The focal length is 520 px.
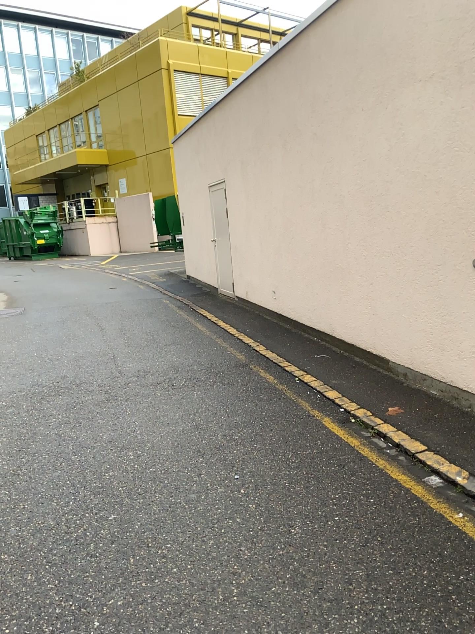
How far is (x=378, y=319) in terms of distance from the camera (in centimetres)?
497

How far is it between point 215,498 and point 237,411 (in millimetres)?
1332

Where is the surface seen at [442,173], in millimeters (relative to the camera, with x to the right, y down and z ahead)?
(1521, -1006, 3869)

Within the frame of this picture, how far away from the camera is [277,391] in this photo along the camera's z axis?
4734 millimetres

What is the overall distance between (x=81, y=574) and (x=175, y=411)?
2.01m

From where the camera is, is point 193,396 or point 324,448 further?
point 193,396

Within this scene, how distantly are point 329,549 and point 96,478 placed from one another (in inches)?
61.7

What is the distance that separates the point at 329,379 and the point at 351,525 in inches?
90.7

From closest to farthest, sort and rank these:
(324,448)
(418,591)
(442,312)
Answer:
(418,591), (324,448), (442,312)

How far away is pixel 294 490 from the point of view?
310 cm

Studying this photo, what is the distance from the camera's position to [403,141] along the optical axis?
4270mm

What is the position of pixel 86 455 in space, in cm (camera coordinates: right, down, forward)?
(-105, 102, 367)

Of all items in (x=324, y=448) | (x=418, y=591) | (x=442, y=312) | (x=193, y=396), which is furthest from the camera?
(x=193, y=396)

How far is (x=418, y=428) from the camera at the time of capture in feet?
12.3

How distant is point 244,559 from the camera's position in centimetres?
249

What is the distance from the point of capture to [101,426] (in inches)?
165

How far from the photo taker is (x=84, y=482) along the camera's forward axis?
3.29 meters

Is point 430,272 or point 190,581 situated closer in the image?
point 190,581

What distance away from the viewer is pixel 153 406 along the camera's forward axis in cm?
454

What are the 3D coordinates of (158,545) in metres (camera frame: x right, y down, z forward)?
(-0.39, 1.18, 2.63)

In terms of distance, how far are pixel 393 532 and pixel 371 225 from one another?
2.96m

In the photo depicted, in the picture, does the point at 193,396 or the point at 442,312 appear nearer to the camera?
the point at 442,312

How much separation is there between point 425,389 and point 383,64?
275 centimetres
